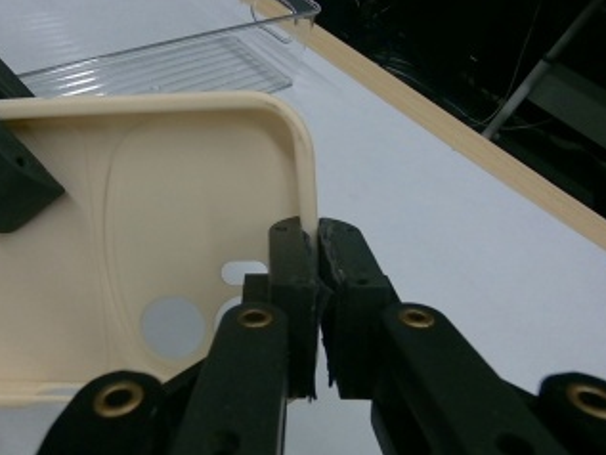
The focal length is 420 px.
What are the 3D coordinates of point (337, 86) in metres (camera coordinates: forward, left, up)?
(0.414, -0.033, 0.139)

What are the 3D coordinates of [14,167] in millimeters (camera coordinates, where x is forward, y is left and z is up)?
(90, 66, 14)

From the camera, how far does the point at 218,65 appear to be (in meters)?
0.375

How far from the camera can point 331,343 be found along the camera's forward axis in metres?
0.080

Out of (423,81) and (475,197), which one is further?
(423,81)

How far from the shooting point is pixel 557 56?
4.567 ft

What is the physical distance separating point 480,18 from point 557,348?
1619 mm

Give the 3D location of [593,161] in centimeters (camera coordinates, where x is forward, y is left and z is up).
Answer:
(183.4, -122.3, 27.9)

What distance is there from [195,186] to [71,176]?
0.029m

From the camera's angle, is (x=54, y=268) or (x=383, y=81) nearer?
(x=54, y=268)

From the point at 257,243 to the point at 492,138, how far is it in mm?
1753

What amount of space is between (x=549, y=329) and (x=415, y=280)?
9.8 centimetres

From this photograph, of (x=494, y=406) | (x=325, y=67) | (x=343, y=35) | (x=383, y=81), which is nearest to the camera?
(x=494, y=406)

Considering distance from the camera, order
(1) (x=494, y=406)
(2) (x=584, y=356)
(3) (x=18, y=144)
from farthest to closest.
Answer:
(2) (x=584, y=356)
(3) (x=18, y=144)
(1) (x=494, y=406)

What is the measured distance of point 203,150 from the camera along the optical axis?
98 millimetres

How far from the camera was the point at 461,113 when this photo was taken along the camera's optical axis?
5.734ft

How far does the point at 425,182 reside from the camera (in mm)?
357

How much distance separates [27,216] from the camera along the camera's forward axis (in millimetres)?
90

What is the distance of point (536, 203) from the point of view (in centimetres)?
42.7

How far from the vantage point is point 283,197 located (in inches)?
4.07

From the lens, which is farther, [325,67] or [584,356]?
[325,67]

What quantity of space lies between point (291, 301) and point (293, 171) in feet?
0.125

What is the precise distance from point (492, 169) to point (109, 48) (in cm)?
38.4
